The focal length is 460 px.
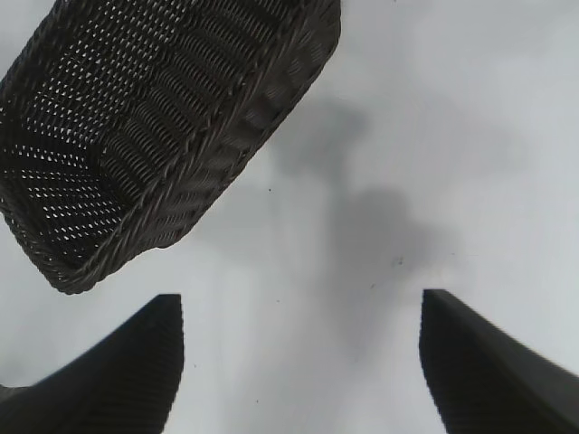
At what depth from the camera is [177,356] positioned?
116 mm

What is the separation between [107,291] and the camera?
15.25 inches

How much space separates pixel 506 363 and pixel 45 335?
1.373ft

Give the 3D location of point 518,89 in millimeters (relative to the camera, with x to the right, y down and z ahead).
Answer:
(142, -74, 295)

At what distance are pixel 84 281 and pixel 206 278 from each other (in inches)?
3.56

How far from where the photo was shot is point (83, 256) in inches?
12.82

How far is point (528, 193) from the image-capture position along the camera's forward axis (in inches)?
11.03

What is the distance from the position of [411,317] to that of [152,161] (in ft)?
0.759

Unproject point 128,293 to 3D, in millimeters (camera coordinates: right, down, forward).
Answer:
(-134, 70, 378)

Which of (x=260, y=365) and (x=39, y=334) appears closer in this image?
(x=260, y=365)

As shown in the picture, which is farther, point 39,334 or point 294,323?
point 39,334

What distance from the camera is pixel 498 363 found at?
0.082 m

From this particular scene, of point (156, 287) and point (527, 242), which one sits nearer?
point (527, 242)

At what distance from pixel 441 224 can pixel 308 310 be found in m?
0.106

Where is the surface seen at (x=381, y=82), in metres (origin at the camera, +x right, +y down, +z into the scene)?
(0.064, -0.089, 0.333)

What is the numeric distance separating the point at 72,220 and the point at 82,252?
1.30 inches

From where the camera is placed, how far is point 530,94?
291 mm

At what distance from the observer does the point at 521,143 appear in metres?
0.288

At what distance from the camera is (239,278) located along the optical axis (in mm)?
343

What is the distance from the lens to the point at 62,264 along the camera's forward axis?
0.306 m

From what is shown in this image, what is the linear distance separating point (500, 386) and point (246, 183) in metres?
0.294
